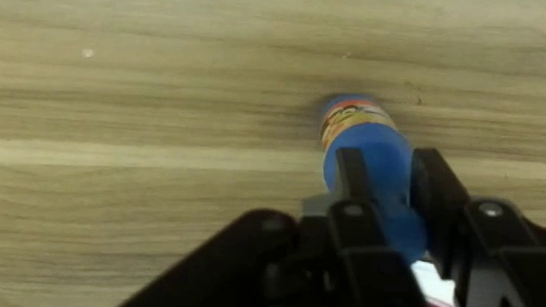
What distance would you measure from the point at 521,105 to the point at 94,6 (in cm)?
19.8

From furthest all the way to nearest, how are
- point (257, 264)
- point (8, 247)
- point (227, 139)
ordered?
point (8, 247), point (227, 139), point (257, 264)

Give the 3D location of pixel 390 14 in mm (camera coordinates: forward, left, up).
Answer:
(243, -52, 62)

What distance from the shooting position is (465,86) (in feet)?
0.833

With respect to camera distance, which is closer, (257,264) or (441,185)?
(257,264)

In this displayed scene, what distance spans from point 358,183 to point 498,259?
46mm

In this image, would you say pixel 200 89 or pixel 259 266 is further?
pixel 200 89

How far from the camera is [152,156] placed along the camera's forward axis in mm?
271

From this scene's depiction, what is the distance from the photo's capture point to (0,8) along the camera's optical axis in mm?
248

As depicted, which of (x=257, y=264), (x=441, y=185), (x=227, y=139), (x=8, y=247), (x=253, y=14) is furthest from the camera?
(x=8, y=247)

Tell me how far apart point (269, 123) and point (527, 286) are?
17.8 centimetres

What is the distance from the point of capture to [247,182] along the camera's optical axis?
0.274m

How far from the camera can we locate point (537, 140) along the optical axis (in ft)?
0.860

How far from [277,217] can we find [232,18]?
14.5cm

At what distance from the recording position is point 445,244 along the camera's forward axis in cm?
14.2

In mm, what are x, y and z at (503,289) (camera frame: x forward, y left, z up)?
(102, -41, -24)

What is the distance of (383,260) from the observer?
4.03 inches

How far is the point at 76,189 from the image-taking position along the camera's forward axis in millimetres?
277

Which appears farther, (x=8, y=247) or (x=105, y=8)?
(x=8, y=247)

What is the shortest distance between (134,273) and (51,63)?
11.2cm

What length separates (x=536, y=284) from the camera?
0.095 meters

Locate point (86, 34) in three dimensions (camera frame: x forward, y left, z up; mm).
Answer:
(251, 83, 54)
